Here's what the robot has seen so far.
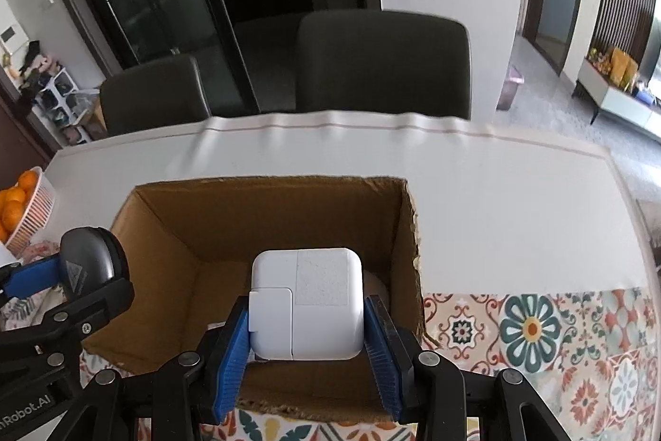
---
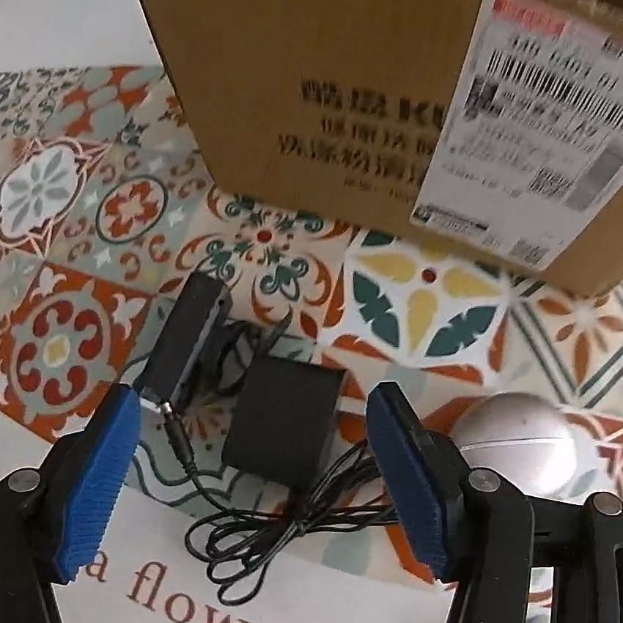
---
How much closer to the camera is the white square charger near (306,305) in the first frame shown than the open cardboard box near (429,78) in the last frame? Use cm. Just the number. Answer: 3.0
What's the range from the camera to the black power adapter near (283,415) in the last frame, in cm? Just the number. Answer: 17.7
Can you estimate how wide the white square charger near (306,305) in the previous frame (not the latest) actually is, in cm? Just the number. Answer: 4.3
